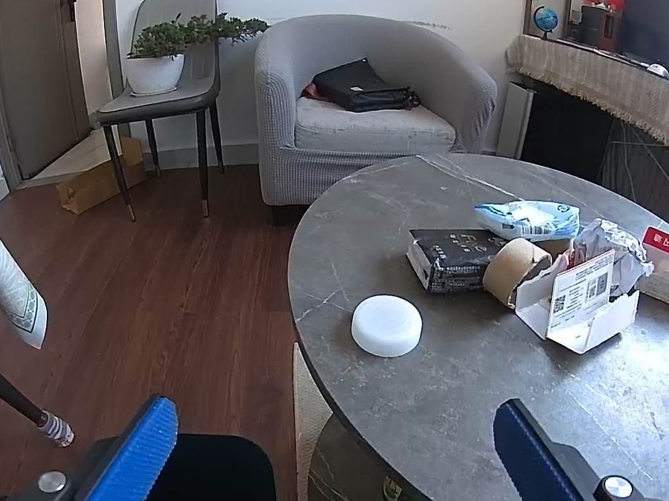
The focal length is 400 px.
How wide is the round white plastic lid, so I know how far to open the claw? Report lengths in centimetres.
3.9cm
Which is nearer to the camera, would you say: the potted plant or the cardboard tape roll?
The cardboard tape roll
How far is the grey armchair near 311,145 away from the cardboard tape roll near 521,259? Report lengths in centimetres.
95.0cm
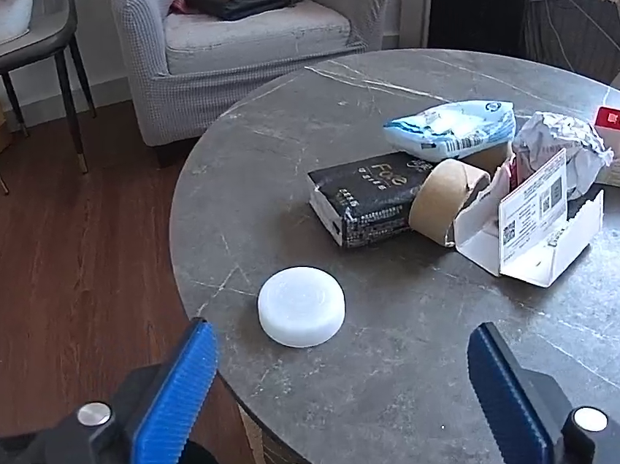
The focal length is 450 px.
Which is nearer to the camera, would you say: the potted plant or the round white plastic lid?
The round white plastic lid
How far is the cardboard tape roll near 456,183 away from the potted plant near 2,5? Report lengths in centimetres.
133.9cm
